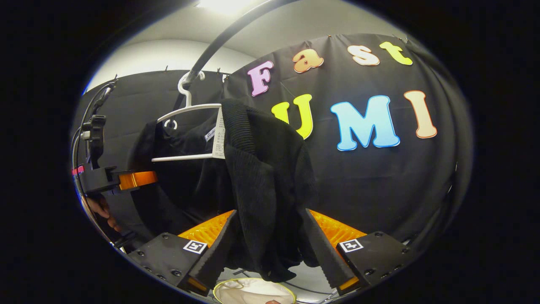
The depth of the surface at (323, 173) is seventy-two centimetres.
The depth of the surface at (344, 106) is sixty-one centimetres.
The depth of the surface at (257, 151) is nineteen centimetres.
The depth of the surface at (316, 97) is seventy centimetres.
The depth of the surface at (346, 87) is fifty-eight centimetres.
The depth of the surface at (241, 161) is seventeen centimetres.
